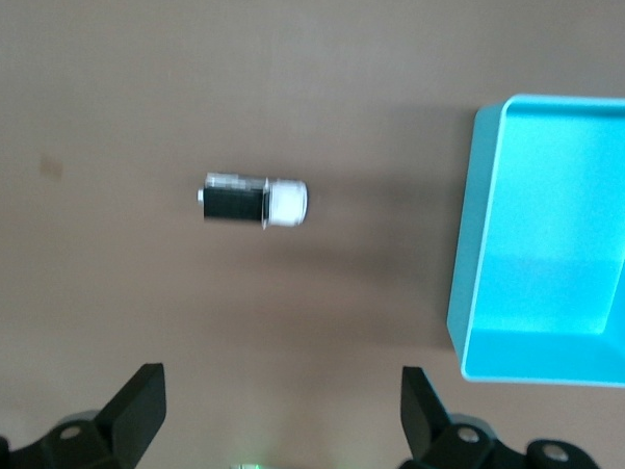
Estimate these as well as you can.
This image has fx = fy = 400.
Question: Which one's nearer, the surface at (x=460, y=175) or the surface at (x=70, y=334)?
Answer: surface at (x=460, y=175)

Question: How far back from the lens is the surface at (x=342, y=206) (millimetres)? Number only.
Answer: 527

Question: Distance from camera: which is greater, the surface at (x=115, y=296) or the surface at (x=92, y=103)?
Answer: surface at (x=115, y=296)

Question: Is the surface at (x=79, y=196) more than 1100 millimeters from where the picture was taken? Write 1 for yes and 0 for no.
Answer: 0

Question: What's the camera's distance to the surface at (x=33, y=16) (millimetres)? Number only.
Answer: 475

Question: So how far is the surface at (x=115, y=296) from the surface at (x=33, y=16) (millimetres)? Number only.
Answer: 369

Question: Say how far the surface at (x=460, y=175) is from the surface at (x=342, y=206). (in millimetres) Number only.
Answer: 154

